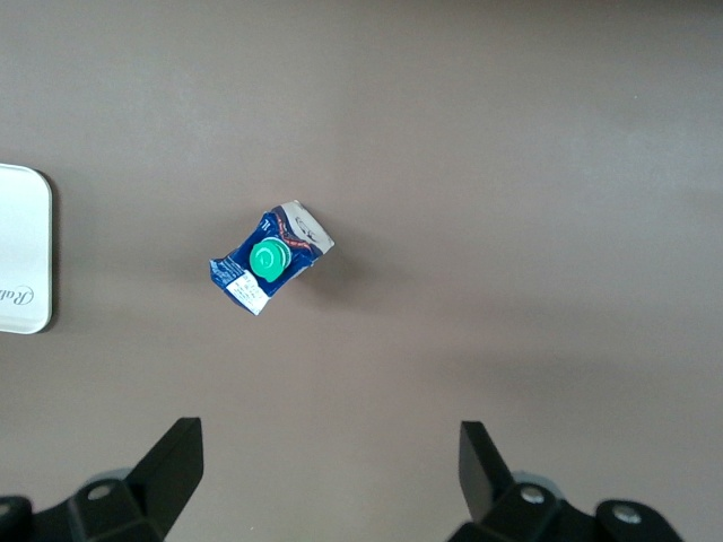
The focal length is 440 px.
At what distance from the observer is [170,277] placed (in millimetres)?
582

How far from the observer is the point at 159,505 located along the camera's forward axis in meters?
0.119

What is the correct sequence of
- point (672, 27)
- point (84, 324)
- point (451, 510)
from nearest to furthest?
point (672, 27) → point (84, 324) → point (451, 510)

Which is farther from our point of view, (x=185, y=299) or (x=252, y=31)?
(x=185, y=299)

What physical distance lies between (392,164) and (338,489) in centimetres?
46.8

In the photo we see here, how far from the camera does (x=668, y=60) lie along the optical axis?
0.521m

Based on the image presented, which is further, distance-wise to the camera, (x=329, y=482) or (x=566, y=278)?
(x=329, y=482)

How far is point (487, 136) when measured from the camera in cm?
54.1

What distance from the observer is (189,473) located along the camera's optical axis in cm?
14.0

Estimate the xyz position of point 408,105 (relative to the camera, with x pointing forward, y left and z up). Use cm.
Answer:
(53.6, -5.4, 20.5)

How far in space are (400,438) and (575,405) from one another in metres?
0.249

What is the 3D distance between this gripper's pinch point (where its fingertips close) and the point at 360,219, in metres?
0.419

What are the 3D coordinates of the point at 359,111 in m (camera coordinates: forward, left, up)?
(0.538, 0.006, 0.199)

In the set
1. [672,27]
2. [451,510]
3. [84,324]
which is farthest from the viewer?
[451,510]

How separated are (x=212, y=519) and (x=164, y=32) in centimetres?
67.5

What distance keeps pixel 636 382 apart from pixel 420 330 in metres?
0.309

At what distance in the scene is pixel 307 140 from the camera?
1.790 ft

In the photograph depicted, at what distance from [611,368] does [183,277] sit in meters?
0.594

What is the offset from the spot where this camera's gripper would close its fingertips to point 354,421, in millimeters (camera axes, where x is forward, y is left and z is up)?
(452, 3, -151)

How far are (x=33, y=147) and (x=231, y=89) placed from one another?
10.51 inches

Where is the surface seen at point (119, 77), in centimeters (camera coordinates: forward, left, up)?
(53.5, 30.3, 24.2)

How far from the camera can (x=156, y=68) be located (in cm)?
53.2

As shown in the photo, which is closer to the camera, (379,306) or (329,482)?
(379,306)

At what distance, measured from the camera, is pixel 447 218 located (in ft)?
1.840

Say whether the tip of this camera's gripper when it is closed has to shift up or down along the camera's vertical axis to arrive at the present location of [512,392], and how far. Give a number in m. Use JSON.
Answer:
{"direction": "down", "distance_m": 0.106}

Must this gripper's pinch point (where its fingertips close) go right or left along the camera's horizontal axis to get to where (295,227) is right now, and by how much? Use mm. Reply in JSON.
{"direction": "left", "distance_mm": 63}

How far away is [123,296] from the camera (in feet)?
1.929
